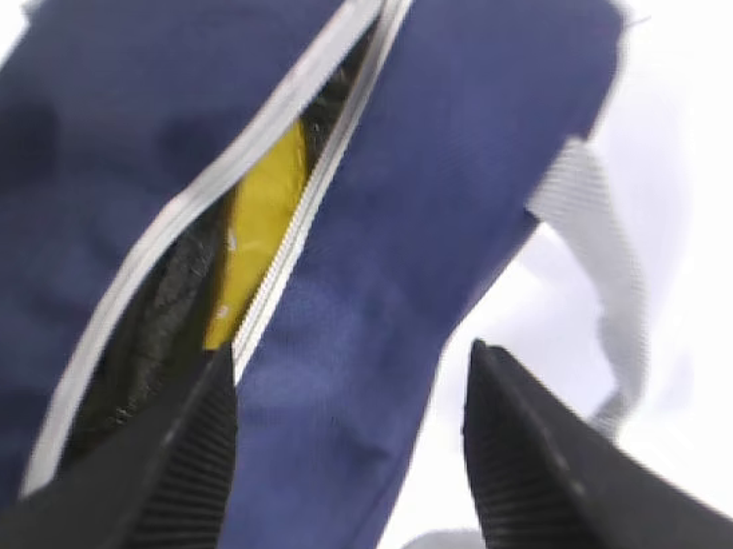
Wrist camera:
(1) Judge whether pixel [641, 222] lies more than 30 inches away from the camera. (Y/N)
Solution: N
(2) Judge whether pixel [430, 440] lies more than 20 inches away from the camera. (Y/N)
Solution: N
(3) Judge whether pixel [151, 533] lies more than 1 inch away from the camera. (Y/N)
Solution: Y
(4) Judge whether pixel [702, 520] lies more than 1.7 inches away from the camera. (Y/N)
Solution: Y
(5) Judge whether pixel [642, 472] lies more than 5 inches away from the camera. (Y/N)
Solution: N
